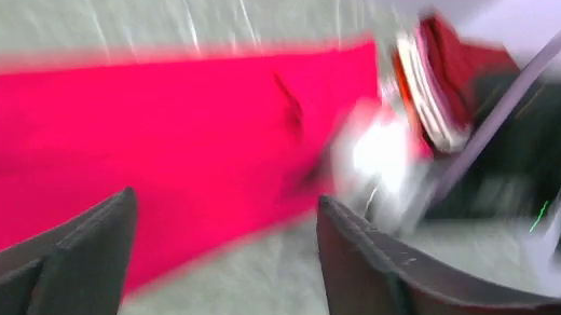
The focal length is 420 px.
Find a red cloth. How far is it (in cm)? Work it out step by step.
Position in the image: (216, 138)
Edge pixels: (137, 65), (147, 283)
Size in pixels = sqrt((147 - 137)**2 + (283 - 65)**2) = 218 px
Physical size ~ 24.0 cm
Depth = focal length * physical size / size in pixels = 420 * 24.0 / 218 = 46.2 cm
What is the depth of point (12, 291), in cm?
7.0
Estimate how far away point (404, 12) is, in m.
0.876
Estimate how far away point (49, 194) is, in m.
0.382
